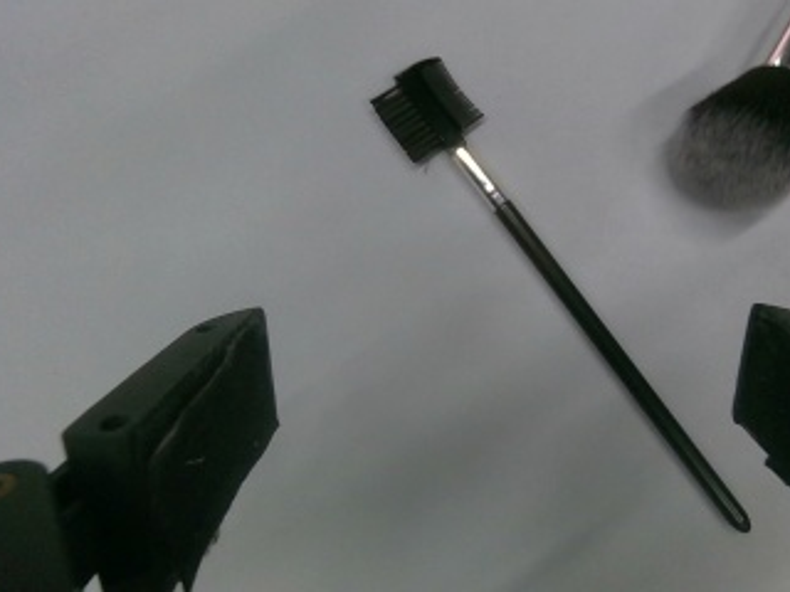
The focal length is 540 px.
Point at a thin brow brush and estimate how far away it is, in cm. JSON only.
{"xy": [428, 114], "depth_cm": 15.6}
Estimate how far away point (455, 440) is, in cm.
15.1
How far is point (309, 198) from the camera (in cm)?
15.5
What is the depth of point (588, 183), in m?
0.158
